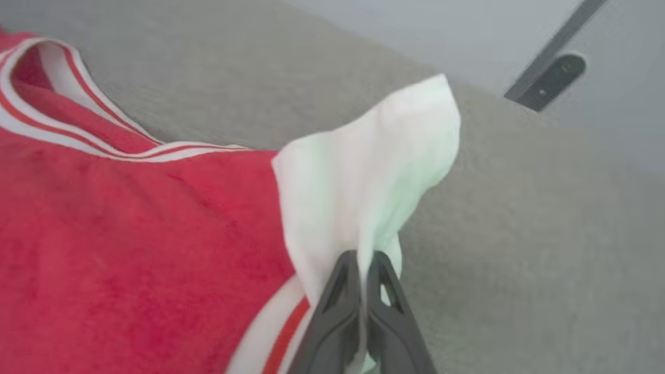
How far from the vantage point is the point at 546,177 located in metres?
0.255

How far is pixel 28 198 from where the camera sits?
0.153 metres

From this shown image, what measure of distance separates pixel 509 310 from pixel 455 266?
44 millimetres

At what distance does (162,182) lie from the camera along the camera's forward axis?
179 millimetres

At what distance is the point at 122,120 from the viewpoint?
8.32 inches

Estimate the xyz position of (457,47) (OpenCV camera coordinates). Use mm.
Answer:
(159, -178, 434)

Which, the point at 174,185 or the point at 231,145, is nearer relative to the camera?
the point at 174,185

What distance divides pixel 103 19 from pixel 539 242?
0.341m

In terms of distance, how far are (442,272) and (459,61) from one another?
1.122 ft

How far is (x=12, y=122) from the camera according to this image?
0.565 ft

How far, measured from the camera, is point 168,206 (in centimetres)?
17.1

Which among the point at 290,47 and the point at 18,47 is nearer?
the point at 18,47

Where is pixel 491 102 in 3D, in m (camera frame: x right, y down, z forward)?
(0.131, -0.069, 0.277)

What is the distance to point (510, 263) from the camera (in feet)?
0.719

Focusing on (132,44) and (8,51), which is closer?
(8,51)

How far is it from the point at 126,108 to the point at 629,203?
0.378 metres

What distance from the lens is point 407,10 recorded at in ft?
1.366

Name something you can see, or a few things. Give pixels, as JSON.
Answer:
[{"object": "white sleeve", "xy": [373, 152]}]
